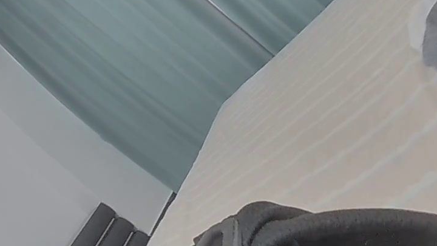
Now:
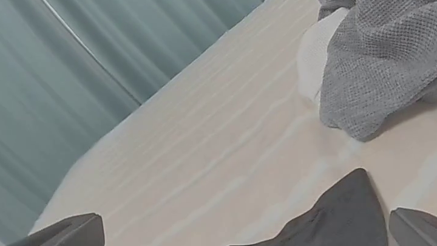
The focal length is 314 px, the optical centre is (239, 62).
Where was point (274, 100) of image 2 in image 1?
[393, 50]
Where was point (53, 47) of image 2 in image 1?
[192, 12]
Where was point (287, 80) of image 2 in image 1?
[402, 36]
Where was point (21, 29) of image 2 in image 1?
[162, 1]
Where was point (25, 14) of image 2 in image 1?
out of view
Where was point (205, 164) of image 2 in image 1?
[351, 91]
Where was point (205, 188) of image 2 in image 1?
[354, 105]
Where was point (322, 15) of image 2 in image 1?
out of view
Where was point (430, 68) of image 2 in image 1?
out of view
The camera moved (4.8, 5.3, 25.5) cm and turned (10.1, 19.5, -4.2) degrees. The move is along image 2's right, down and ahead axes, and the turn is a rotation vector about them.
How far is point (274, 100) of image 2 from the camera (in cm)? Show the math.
Match in image 1: (393, 50)
Lens distortion: too large to triangulate
Depth by eye ≈ 40.5 cm
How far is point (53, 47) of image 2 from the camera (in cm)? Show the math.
Match in image 1: (192, 12)
Lens distortion: too large to triangulate
Depth by eye ≈ 142.3 cm
